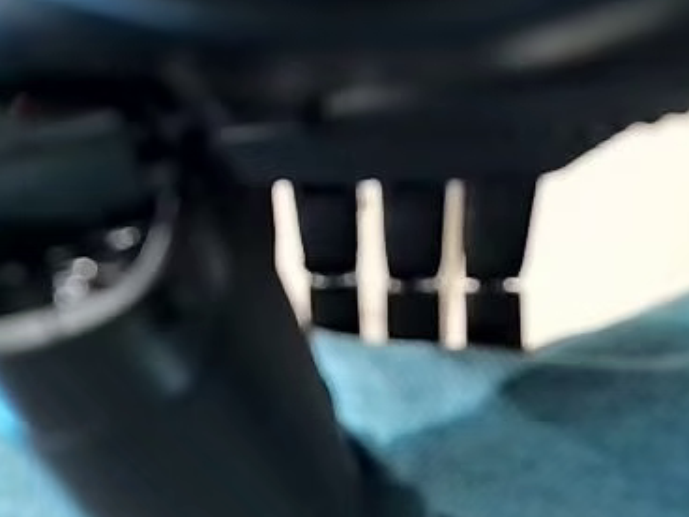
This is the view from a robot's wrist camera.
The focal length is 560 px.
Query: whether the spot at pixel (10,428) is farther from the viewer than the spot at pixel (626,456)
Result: nope
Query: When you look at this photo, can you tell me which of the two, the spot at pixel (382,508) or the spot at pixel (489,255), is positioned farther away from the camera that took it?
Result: the spot at pixel (489,255)
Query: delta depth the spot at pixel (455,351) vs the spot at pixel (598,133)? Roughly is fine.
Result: about 9cm
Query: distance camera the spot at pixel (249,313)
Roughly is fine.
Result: about 7cm
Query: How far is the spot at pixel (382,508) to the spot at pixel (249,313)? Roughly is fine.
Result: about 7cm
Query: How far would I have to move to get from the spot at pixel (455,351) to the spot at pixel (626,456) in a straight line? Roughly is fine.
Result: about 5cm
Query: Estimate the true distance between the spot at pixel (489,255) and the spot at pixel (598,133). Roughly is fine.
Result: about 9cm
